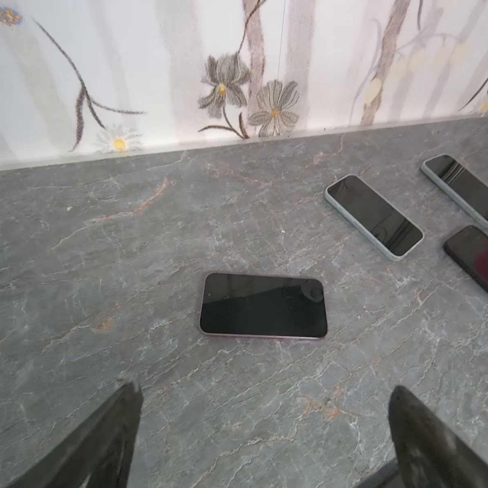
Q1. If you swept your gaze across the photo from one side edge to the other, which edge, right or left, should you start from to reach the black phone case at column 470, row 271 as early as possible?
A1. right

Q2. Which half of the frame is the worse place to drop a tool that must not touch the part of the black phone case at column 470, row 271, left or right?
A2. right

